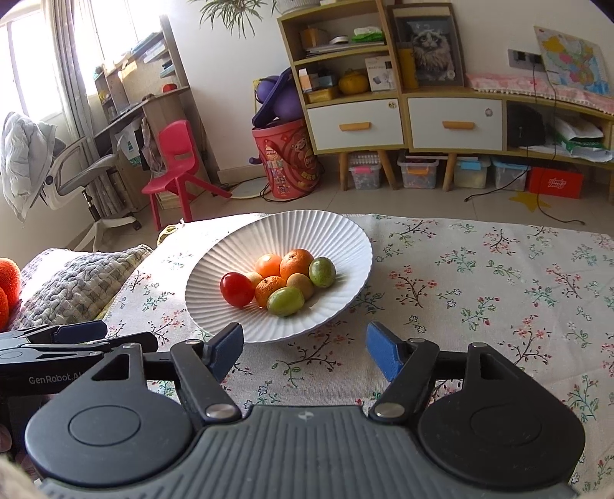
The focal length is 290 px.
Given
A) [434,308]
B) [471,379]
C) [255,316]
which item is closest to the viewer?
[471,379]

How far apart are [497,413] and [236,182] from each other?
1.767m

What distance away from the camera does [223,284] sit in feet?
0.942

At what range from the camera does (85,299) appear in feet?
1.218

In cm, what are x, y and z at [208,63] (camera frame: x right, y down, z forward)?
(-53.1, -108.8, 123.4)

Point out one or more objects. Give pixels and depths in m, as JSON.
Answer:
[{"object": "white ribbed plate", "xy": [338, 238], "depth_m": 0.333}, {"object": "red tomato", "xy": [237, 289], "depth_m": 0.285}, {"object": "oranges", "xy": [296, 263], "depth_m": 0.300}, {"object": "floral tablecloth", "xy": [479, 276], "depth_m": 0.273}]

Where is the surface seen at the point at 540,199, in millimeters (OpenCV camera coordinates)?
(957, -249, 846)

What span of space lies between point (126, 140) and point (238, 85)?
36.45 inches

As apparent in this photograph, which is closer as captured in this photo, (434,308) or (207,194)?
(434,308)

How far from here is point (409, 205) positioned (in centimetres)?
103.5

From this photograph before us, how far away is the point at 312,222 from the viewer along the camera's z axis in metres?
0.363

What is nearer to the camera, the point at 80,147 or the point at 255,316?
the point at 255,316

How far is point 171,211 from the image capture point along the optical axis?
1.576 m

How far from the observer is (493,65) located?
2.583 feet

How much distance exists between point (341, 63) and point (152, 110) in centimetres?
104.5

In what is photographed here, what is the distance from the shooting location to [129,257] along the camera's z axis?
46.2 centimetres

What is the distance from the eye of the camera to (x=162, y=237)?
1.698ft

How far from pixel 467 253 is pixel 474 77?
0.961m
